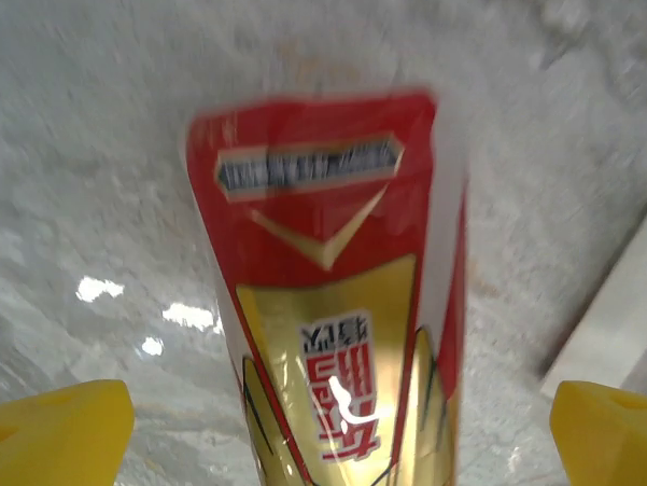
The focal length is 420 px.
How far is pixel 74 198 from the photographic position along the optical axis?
0.445 feet

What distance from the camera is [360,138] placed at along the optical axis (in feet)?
0.270

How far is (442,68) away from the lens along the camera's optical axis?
5.67 inches

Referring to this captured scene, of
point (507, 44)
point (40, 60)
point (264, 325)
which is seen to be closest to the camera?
point (264, 325)

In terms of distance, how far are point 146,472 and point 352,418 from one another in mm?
113

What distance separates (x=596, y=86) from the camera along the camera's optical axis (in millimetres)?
155

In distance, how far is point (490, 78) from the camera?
0.147 metres

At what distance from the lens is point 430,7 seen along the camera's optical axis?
13.8 cm

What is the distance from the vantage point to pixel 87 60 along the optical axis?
127 mm

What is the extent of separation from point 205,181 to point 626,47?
164 mm

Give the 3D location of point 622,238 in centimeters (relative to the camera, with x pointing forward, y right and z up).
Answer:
(17.3, 12.7, 0.2)

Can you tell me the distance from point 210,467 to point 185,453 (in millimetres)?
12

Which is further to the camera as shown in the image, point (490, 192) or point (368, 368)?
point (490, 192)

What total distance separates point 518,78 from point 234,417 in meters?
0.165

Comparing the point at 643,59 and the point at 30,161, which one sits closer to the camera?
the point at 30,161

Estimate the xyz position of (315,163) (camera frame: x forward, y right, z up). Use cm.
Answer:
(8.1, -0.1, 1.5)

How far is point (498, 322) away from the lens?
17.3cm

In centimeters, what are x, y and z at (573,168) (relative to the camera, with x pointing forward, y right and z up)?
(16.2, 9.8, 2.9)

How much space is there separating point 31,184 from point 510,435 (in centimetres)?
21.5

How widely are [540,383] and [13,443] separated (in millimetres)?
191

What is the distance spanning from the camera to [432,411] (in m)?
0.103

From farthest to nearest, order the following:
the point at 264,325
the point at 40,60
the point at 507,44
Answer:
the point at 507,44 → the point at 40,60 → the point at 264,325

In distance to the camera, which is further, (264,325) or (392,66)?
(392,66)
